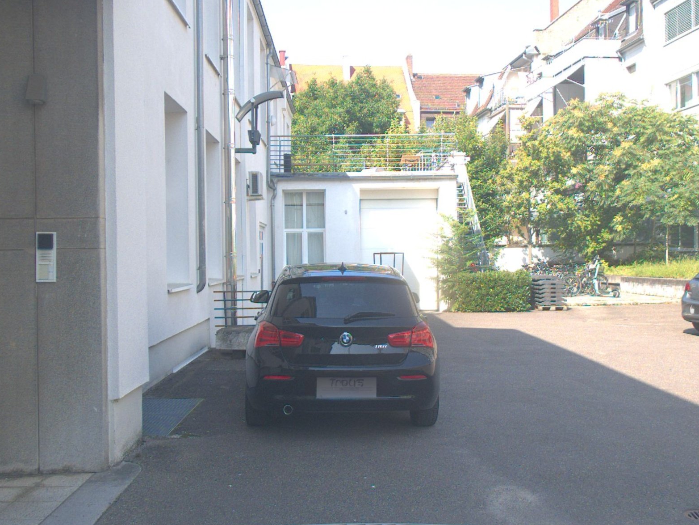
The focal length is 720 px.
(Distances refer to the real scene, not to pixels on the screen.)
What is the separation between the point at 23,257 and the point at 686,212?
2470 centimetres

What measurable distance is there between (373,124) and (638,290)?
30658 mm

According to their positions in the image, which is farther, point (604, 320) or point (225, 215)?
point (604, 320)

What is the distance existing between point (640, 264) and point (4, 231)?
87.7 ft

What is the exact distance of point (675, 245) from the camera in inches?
1170

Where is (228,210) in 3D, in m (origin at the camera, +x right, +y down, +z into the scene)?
(-2.28, -0.92, 13.52)

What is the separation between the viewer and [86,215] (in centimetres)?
503

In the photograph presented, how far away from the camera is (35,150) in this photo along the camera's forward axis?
4.96 m

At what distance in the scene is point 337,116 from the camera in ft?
167

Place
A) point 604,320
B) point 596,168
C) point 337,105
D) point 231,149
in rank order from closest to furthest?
1. point 231,149
2. point 604,320
3. point 596,168
4. point 337,105

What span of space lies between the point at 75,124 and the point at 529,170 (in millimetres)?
25258

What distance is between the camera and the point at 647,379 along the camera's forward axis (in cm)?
895

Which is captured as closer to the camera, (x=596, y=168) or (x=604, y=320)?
(x=604, y=320)

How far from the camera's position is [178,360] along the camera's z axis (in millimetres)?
9671

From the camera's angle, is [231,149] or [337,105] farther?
[337,105]

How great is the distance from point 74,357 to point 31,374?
294 mm

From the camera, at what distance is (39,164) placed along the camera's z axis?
16.3ft

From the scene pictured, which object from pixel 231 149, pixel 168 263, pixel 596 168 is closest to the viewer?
pixel 168 263

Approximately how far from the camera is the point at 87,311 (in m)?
5.04

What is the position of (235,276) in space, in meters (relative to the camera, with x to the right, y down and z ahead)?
(-2.11, 0.25, 13.35)

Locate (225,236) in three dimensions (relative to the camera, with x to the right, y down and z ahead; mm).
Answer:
(-2325, -468, 13477)

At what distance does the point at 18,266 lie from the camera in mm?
4968

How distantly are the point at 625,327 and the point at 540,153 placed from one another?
14521 millimetres
